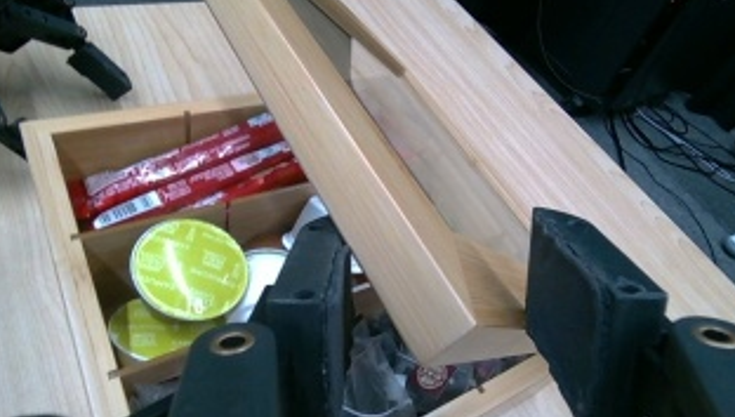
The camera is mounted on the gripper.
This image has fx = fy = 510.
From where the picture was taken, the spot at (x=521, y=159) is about 46.7 centimetres away.
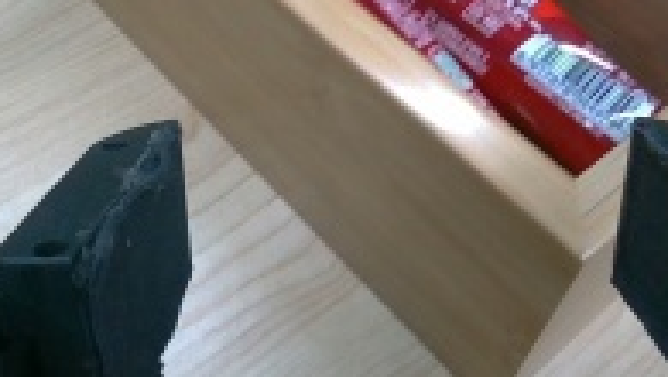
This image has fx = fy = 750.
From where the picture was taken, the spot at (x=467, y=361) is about 17.6 centimetres away.
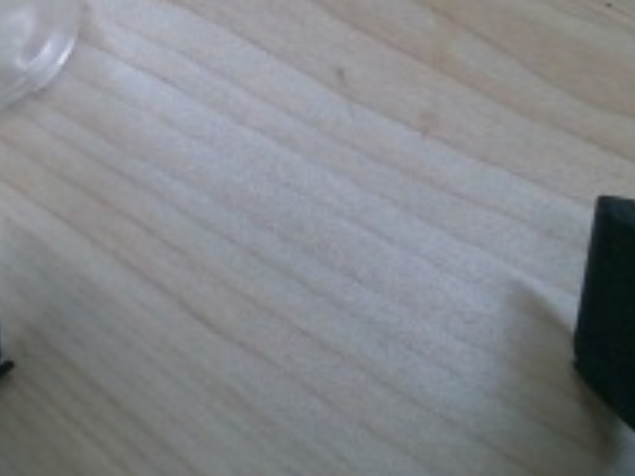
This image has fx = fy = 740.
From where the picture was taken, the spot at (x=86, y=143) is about 11.3 centimetres away.
